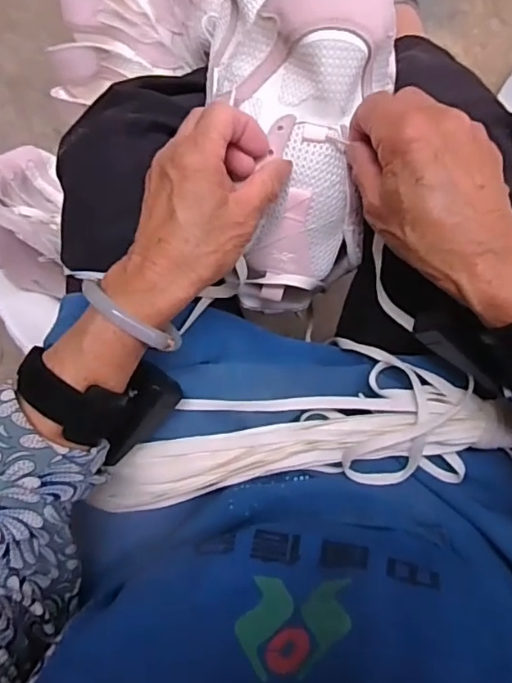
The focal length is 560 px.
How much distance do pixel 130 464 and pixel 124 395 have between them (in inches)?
3.37

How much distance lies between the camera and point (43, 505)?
30.7 centimetres

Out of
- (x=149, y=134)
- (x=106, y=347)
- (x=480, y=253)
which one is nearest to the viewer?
(x=480, y=253)

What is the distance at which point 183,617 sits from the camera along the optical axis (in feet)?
1.024

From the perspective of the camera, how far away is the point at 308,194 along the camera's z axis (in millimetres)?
363

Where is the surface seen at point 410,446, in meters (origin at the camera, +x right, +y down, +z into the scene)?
(0.104, 0.071, 0.376)

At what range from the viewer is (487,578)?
0.353m

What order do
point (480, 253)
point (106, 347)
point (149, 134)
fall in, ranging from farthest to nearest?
point (149, 134), point (106, 347), point (480, 253)

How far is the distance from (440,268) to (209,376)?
18.2 cm

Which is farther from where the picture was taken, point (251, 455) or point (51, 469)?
point (251, 455)

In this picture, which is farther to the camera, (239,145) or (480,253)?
(239,145)

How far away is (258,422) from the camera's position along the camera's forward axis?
0.408 meters

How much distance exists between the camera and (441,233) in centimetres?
28.3

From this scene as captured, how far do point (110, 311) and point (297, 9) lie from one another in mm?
205

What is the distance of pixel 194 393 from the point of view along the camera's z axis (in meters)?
0.389

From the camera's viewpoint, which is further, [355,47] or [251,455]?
[251,455]

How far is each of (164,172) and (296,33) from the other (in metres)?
0.115

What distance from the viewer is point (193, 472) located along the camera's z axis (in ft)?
1.297

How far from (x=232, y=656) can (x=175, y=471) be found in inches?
5.34

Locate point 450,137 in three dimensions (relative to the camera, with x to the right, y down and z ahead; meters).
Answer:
(0.098, -0.103, 0.283)

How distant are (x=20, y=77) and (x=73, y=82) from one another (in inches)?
7.46

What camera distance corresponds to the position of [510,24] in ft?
2.462

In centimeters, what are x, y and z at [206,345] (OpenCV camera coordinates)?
(-3.6, 0.3, 40.6)
